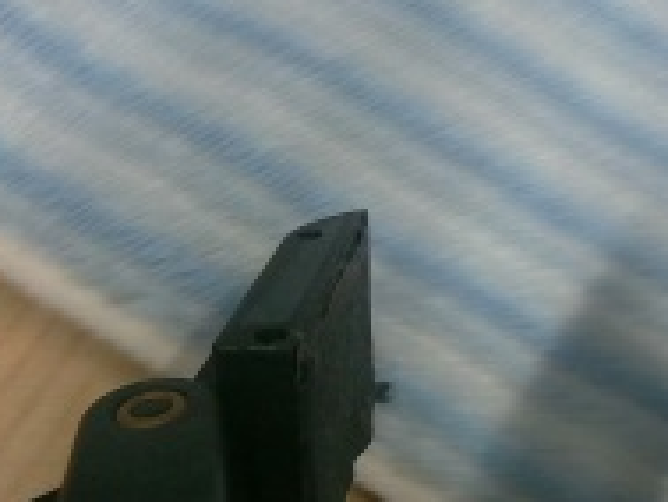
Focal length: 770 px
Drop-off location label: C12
quick check: the surface at <514, 327> or the surface at <146, 489> closer to cam? Tell me briefly. The nearer one is the surface at <146, 489>.
Find the depth of the towel seen at <609, 40>. Tell me briefly. I'd say 0.144 meters.
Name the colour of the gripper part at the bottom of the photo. Black
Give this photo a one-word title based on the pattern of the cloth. Stripes
If I'm looking through this camera, how far away is the surface at <256, 376>? Tell me briefly. The camera is 0.074 meters from the surface at <256, 376>.
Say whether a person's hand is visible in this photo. No, none is visible.
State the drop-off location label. The drop-off location label is C12.
